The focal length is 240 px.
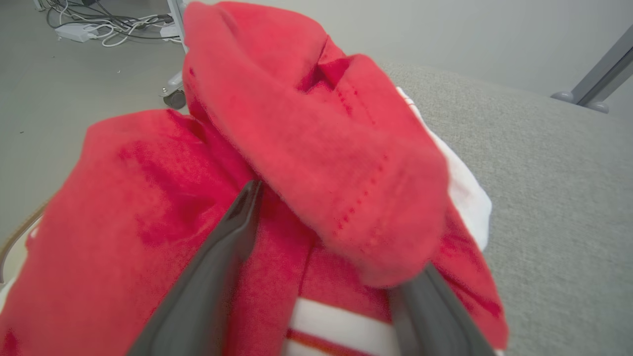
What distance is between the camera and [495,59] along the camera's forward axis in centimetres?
48.3

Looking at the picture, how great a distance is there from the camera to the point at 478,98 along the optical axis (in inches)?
9.38

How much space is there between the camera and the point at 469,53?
19.57 inches

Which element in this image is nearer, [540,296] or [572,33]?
[540,296]

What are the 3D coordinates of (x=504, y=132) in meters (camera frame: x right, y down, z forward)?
(0.163, -0.034, 0.203)

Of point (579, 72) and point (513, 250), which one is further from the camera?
point (579, 72)

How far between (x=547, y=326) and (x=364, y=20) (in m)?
0.606

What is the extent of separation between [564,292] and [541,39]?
0.523 m

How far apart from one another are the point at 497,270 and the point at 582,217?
0.081 metres

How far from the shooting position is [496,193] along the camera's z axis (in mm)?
161

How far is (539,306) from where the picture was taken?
119 millimetres

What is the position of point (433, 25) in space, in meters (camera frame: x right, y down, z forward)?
(0.248, -0.304, 0.491)

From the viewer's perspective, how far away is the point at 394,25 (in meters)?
0.526

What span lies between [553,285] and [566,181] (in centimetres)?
8.9

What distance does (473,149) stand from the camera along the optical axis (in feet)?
0.616

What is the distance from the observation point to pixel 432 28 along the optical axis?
1.628 feet

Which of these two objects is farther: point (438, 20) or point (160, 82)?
point (160, 82)
